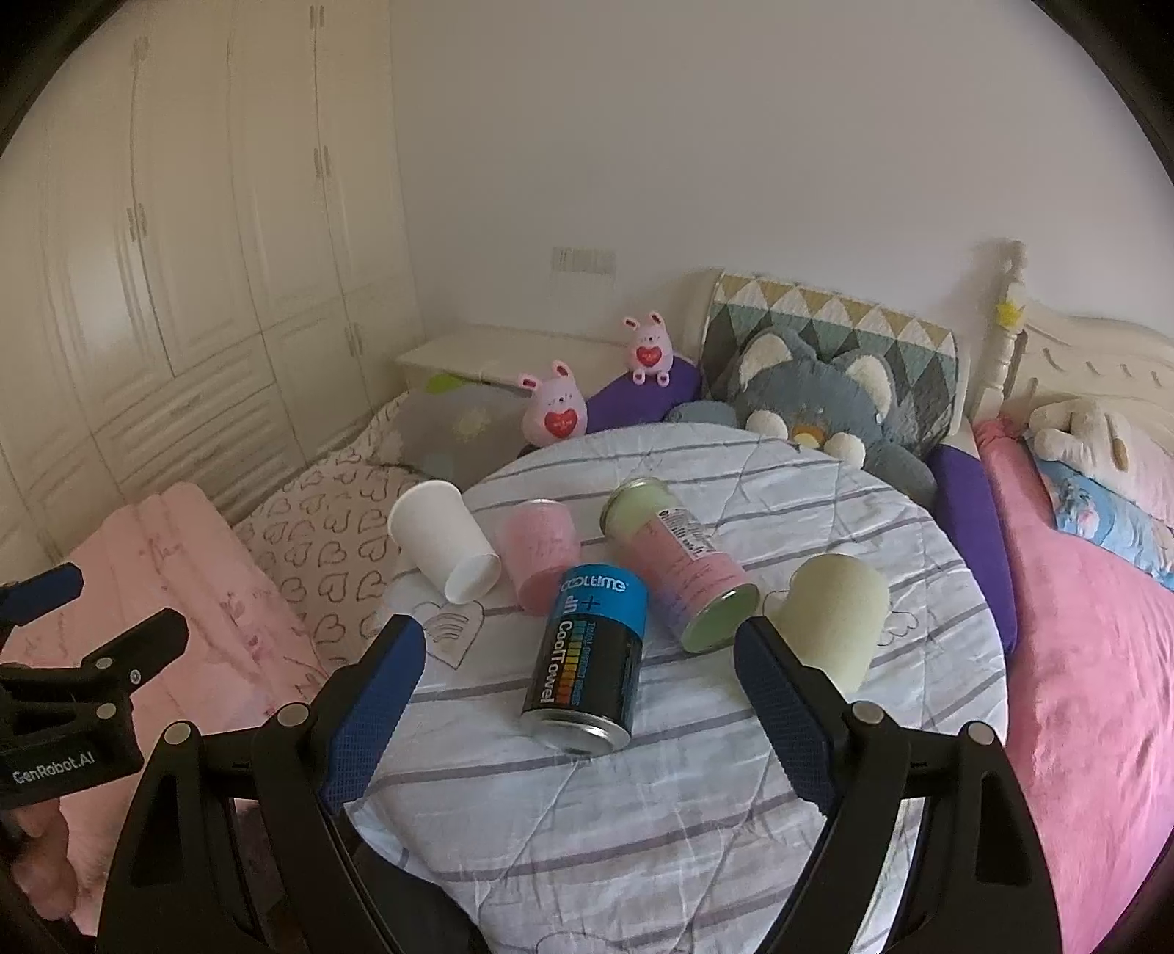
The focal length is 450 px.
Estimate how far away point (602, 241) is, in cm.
129.2
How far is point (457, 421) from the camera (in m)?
1.21
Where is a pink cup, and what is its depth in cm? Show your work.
Position in the image: (535, 554)
Edge pixels: (504, 570), (581, 542)
Size in pixels = sqrt((581 - 504)^2 + (570 - 542)^2) = 82 px
Physical size: about 6.1 cm
Depth = focal length * physical size / size in pixels = 450 * 6.1 / 82 = 33.5 cm
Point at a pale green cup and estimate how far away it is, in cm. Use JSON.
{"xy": [833, 620], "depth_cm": 24.0}
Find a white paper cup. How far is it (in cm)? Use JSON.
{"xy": [443, 539], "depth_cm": 33.8}
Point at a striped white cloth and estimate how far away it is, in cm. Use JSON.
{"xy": [660, 800], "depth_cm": 22.3}
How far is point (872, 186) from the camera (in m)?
0.74
